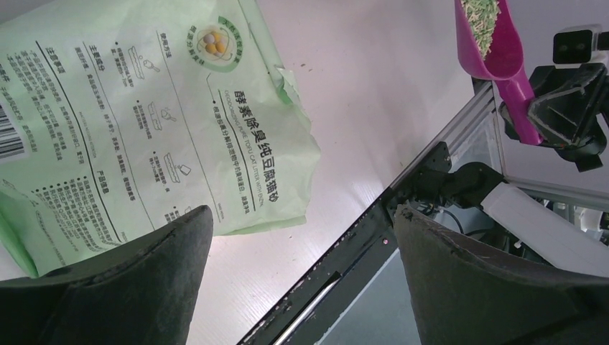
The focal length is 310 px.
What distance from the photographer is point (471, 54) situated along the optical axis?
0.299 meters

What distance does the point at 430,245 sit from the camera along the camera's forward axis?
106mm

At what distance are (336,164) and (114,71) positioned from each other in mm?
316

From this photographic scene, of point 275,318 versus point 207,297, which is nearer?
point 207,297

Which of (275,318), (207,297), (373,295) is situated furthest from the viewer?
(373,295)

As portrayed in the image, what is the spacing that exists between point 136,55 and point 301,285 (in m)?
0.378

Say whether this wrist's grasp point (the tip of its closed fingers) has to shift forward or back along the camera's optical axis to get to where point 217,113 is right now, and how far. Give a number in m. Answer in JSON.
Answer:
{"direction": "forward", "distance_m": 0.107}

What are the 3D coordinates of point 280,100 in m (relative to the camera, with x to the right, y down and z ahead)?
(-0.025, -0.071, 0.299)

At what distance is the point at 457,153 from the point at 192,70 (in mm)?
590

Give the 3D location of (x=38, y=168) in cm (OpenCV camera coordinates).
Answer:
(-19.6, -0.4, 22.3)

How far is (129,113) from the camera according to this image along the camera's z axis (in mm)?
245

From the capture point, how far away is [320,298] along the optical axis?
504 millimetres

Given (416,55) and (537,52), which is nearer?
(416,55)

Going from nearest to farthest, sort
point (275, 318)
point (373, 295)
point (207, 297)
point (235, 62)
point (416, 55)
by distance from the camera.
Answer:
point (235, 62) < point (207, 297) < point (275, 318) < point (416, 55) < point (373, 295)

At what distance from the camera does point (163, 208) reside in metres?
0.244

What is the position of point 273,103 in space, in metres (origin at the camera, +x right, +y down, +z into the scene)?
(-0.032, -0.068, 0.296)

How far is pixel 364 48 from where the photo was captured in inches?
18.48

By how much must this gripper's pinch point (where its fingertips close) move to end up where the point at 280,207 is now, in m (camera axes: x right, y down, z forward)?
(-0.024, 0.016, 0.161)

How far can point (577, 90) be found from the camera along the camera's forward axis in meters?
0.343

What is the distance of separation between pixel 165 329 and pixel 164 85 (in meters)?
0.208

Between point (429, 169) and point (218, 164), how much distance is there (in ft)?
1.501

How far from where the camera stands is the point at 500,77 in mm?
307

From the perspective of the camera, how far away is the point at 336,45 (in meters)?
0.439

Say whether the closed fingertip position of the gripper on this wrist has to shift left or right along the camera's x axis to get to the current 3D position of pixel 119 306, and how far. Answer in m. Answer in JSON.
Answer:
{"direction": "left", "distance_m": 0.044}

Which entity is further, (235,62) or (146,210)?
(235,62)

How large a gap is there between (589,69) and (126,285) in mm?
487

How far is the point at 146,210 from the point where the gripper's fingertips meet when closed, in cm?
15.3
